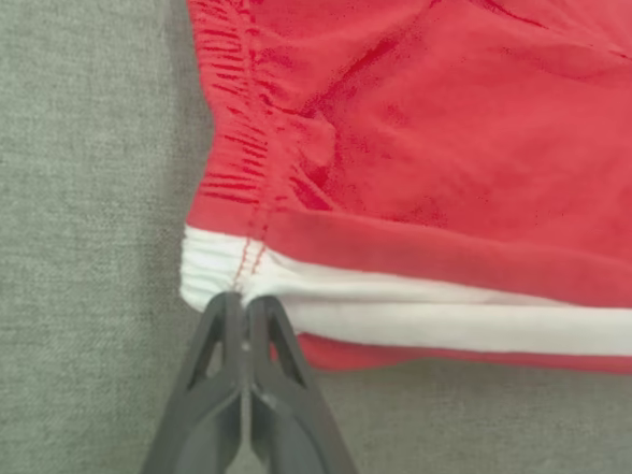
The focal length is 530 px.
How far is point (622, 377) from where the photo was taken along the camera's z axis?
20.8 centimetres

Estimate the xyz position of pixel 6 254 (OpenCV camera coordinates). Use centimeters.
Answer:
(-7.1, 0.3, 10.9)

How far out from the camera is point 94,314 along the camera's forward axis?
0.114 m

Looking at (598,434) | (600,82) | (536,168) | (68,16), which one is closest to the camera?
(68,16)

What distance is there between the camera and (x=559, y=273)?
174 mm

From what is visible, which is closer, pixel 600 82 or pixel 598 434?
pixel 598 434

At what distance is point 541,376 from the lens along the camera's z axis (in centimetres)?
18.7

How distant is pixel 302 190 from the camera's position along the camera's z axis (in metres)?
0.146

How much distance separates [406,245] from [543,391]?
8.3cm

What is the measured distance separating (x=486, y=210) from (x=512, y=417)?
0.230 feet

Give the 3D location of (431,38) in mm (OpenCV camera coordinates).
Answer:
(40, -71, 204)

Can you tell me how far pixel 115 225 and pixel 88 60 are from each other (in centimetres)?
5.0

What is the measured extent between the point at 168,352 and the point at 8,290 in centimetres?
4.0

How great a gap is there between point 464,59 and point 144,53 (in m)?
0.121

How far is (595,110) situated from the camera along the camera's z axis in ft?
0.827

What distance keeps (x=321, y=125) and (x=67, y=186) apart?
77mm

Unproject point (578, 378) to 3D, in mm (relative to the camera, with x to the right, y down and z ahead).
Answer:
(93, 51, 196)

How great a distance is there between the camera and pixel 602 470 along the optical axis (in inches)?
7.40

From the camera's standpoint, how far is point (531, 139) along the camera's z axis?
21.7 centimetres

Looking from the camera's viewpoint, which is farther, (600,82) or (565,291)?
(600,82)

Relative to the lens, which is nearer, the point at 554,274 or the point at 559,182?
the point at 554,274

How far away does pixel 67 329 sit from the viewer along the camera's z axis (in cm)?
10.9

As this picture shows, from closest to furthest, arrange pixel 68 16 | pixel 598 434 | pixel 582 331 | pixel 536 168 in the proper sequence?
pixel 68 16
pixel 582 331
pixel 598 434
pixel 536 168
